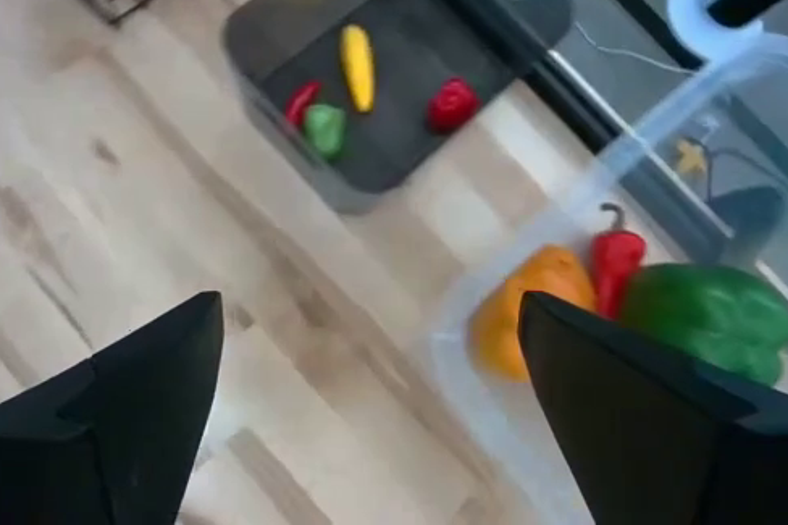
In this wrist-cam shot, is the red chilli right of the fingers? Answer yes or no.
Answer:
Yes.
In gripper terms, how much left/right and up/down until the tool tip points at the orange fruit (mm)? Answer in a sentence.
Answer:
Move 86 mm to the right and 102 mm down to align with the orange fruit.
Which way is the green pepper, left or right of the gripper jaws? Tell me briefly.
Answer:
It's right for the green pepper.
